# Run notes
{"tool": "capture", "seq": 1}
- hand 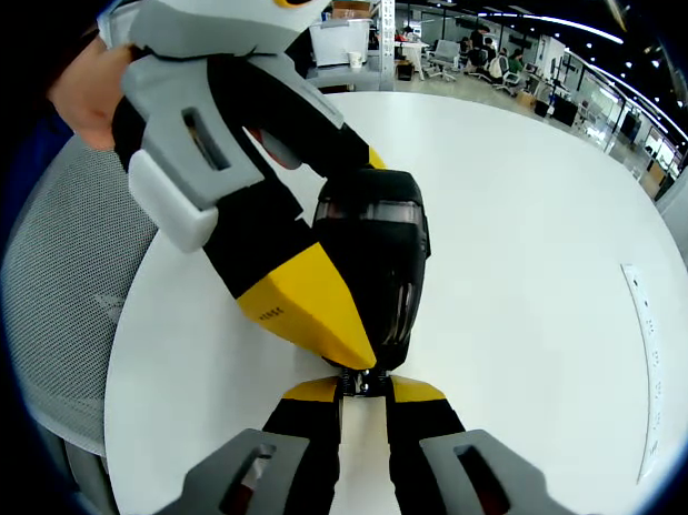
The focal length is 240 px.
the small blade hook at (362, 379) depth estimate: 4.1 in
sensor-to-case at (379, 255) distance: 3.0 in
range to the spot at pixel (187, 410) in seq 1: 4.4 in
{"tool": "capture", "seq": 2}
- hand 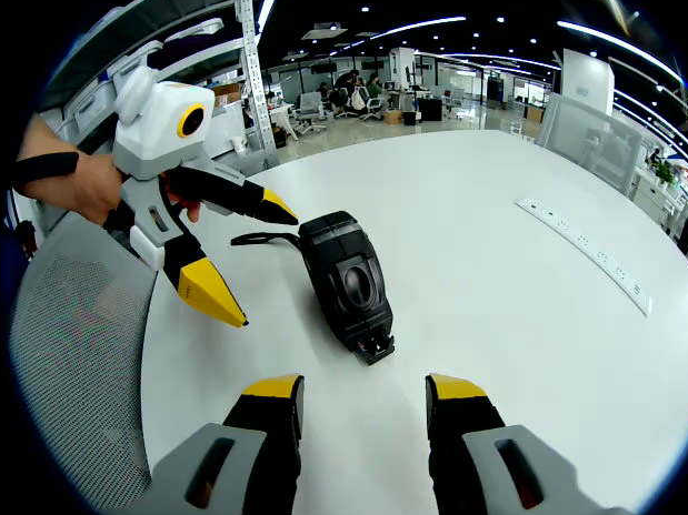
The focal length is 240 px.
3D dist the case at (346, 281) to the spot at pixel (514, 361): 5.9 in
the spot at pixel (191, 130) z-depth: 5.1 in
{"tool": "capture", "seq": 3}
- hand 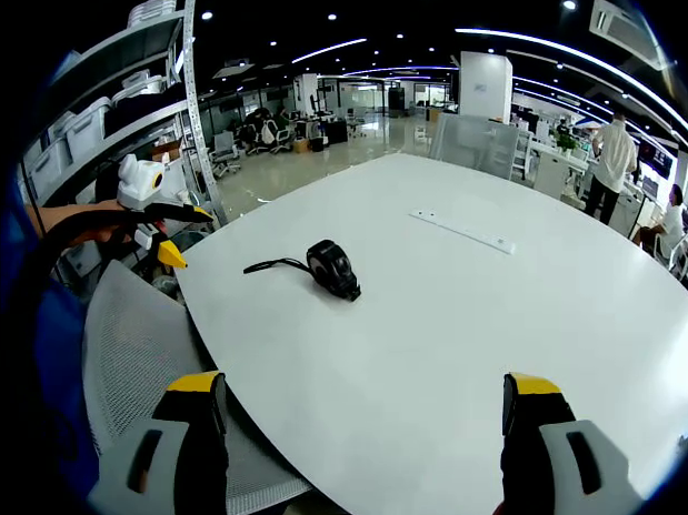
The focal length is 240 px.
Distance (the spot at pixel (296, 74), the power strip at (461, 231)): 275.6 in
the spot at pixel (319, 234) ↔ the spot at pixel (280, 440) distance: 18.0 in
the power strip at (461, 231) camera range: 21.3 in
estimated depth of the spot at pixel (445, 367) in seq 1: 4.7 in
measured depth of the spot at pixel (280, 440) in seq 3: 8.8 in
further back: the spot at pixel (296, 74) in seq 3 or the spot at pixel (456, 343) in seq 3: the spot at pixel (296, 74) in seq 3
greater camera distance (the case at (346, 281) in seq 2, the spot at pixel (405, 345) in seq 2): the spot at pixel (405, 345) in seq 2
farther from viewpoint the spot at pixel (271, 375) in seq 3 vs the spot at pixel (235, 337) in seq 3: the spot at pixel (235, 337) in seq 3
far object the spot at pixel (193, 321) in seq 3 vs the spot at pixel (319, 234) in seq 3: the spot at pixel (319, 234) in seq 3
